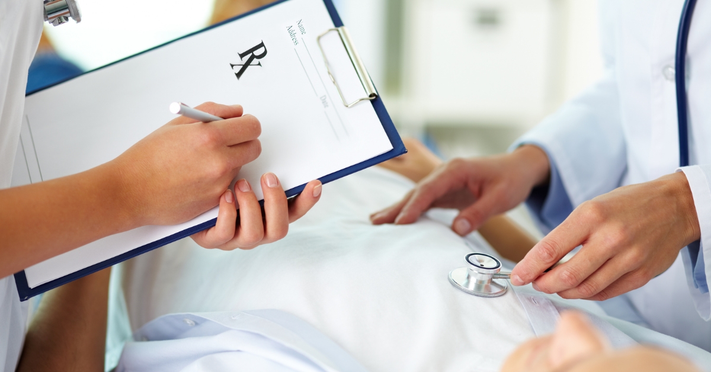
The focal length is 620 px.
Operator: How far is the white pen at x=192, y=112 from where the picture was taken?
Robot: 45.3 cm
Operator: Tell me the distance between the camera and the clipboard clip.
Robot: 55.3 cm
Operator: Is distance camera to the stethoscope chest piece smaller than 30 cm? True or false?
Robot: False
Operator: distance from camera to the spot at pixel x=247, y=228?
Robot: 51.3 cm
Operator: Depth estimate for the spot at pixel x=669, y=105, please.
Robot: 66.8 cm
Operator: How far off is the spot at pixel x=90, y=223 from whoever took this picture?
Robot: 44.5 cm
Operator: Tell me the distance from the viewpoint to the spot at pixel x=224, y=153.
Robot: 48.2 cm
